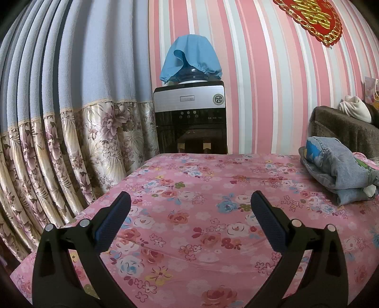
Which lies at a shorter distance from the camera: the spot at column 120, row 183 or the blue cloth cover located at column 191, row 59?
the spot at column 120, row 183
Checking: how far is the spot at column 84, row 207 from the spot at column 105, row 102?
It's about 41.4 cm.
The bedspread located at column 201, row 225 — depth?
It's about 22.1 cm away.
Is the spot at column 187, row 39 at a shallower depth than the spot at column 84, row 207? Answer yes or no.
no
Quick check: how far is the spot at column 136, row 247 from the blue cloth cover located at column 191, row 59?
Estimated: 79.6 cm.
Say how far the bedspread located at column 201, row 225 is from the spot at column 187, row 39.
Somewhere around 81.9 cm.
